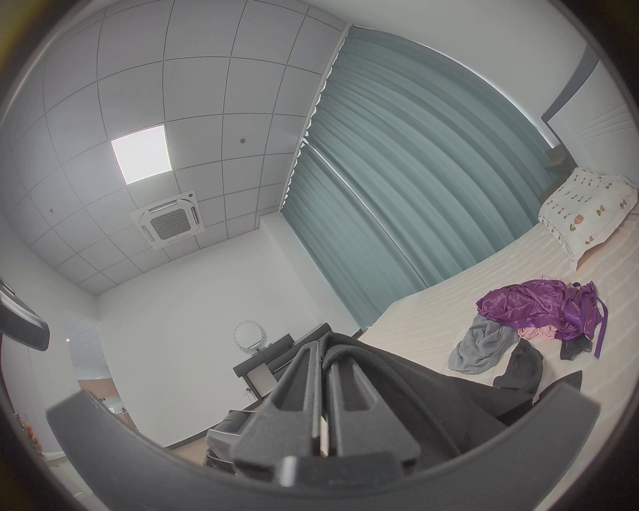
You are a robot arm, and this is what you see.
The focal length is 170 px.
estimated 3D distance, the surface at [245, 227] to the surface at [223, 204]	0.89 metres
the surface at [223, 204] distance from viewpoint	2.45 metres
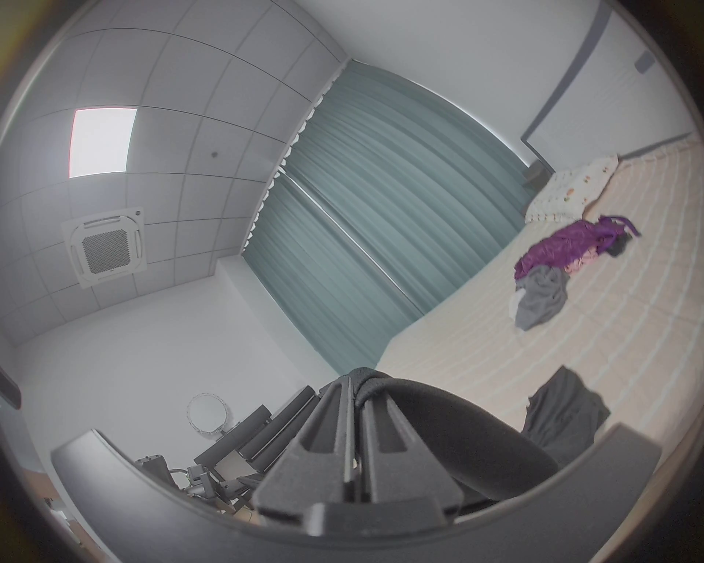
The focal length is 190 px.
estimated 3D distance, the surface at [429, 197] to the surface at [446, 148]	0.49 metres
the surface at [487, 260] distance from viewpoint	1.47 metres
